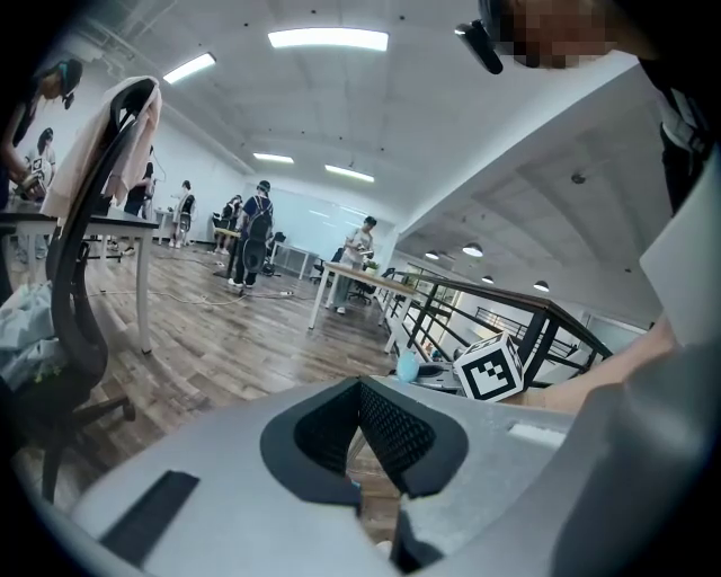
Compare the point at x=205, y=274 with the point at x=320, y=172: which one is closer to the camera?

point at x=205, y=274

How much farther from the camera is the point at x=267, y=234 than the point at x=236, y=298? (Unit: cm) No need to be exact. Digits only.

41

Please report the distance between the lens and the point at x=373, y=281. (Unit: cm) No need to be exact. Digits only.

174

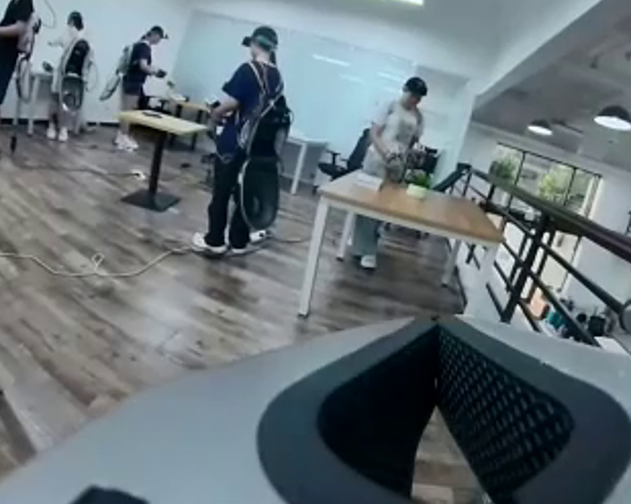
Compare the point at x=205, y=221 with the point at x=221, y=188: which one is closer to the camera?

point at x=221, y=188

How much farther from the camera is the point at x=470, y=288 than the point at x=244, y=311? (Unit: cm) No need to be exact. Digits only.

46

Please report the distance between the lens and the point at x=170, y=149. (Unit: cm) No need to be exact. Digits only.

499

